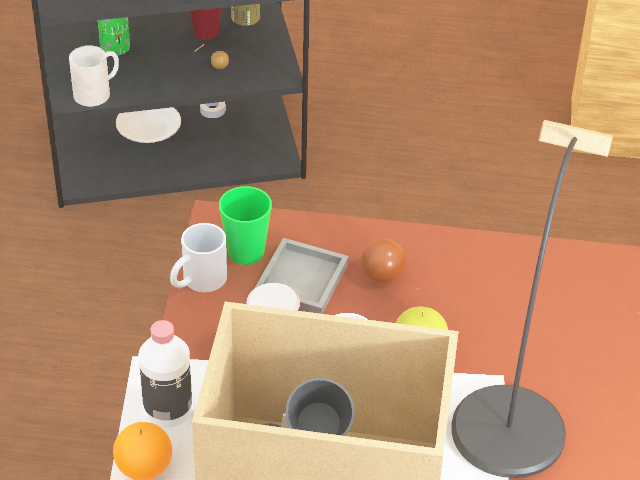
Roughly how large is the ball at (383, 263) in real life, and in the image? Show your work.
Physical size ≈ 6.2 cm
Edge pixels: (383, 239), (383, 281)
Size in pixels = 281 - 239 = 42 px
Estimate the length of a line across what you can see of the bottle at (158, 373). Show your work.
Physical size ≈ 6.8 cm
Edge pixels: (140, 375), (190, 372)
Size in pixels = sqrt((190 - 140)^2 + (375 - 372)^2) = 50 px
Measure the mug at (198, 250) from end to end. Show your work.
Physical size ≈ 9.9 cm
Edge pixels: (198, 224), (198, 291)
Size in pixels = 291 - 224 = 67 px
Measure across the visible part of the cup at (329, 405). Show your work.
Physical size ≈ 8.2 cm
Edge pixels: (288, 400), (353, 409)
Size in pixels = sqrt((353 - 288)^2 + (409 - 400)^2) = 66 px
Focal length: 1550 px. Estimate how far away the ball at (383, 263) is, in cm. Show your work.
Depth = focal length * physical size / size in pixels = 1550 * 6.2 / 42 = 228.8 cm
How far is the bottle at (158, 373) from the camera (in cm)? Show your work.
Depth = focal length * physical size / size in pixels = 1550 * 6.8 / 50 = 210.8 cm
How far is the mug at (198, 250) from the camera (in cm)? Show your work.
Depth = focal length * physical size / size in pixels = 1550 * 9.9 / 67 = 229.0 cm
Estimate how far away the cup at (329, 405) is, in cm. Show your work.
Depth = focal length * physical size / size in pixels = 1550 * 8.2 / 66 = 192.6 cm
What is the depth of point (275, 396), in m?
2.088
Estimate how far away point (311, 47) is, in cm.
389.9
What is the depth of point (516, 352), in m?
2.231
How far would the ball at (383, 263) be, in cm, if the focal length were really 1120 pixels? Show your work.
Depth = focal length * physical size / size in pixels = 1120 * 6.2 / 42 = 165.3 cm
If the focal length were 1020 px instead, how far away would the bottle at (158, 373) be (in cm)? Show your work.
Depth = focal length * physical size / size in pixels = 1020 * 6.8 / 50 = 138.7 cm
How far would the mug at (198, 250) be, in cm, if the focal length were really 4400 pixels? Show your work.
Depth = focal length * physical size / size in pixels = 4400 * 9.9 / 67 = 650.1 cm
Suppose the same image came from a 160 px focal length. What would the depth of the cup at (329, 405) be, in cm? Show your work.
Depth = focal length * physical size / size in pixels = 160 * 8.2 / 66 = 19.9 cm
